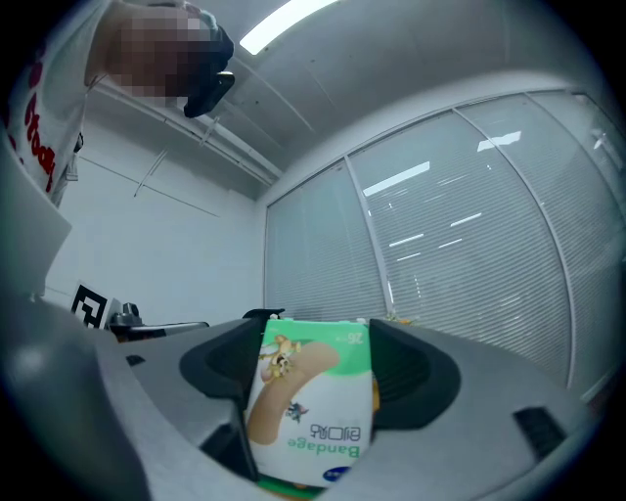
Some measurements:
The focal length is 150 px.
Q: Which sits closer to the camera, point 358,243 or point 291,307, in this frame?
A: Between point 358,243 and point 291,307, the one closer to the camera is point 358,243.
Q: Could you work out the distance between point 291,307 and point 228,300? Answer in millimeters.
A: The direct distance between point 291,307 and point 228,300 works out to 621 mm.
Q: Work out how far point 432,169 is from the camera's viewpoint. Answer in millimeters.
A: Looking through the camera, point 432,169 is about 708 mm away.
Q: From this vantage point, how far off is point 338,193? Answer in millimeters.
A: Relative to the camera, point 338,193 sits at a depth of 1119 mm.
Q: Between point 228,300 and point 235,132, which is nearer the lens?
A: Weighing point 235,132 against point 228,300 for camera distance, the nearer is point 228,300.
